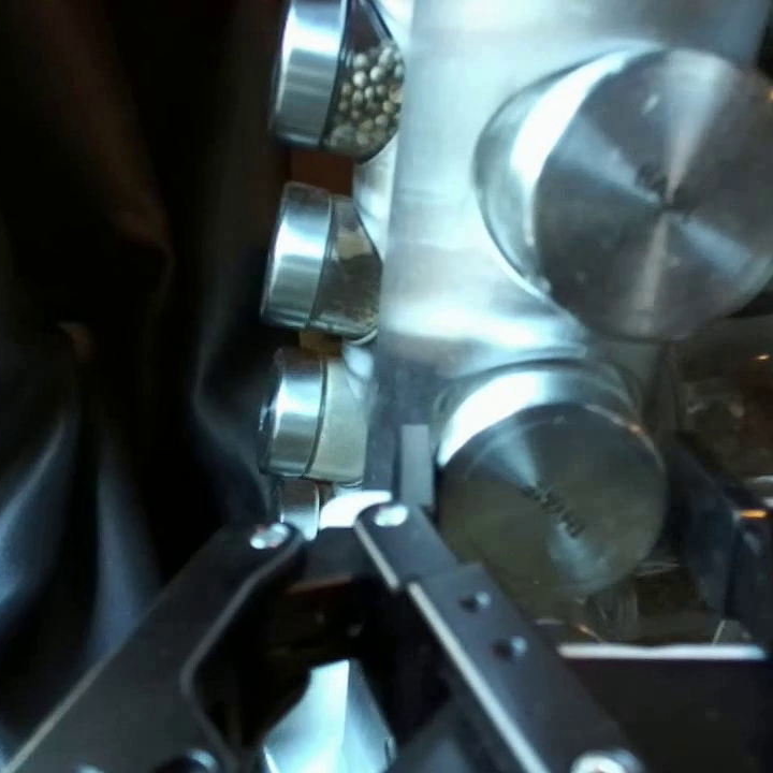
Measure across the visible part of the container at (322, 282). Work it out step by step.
True size: about 3.8 cm
Edges: (315, 330), (340, 195)
Size in pixels = sqrt((340 - 315)^2 + (330 - 195)^2) = 137 px
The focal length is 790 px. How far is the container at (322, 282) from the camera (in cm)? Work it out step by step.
Distance = focal length * true size / size in pixels = 790 * 3.8 / 137 = 21.9 cm
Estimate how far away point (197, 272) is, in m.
0.35
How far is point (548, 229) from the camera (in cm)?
14.8
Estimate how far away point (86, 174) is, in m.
0.32
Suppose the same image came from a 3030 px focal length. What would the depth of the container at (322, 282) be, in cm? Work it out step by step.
Distance = focal length * true size / size in pixels = 3030 * 3.8 / 137 = 84.0 cm
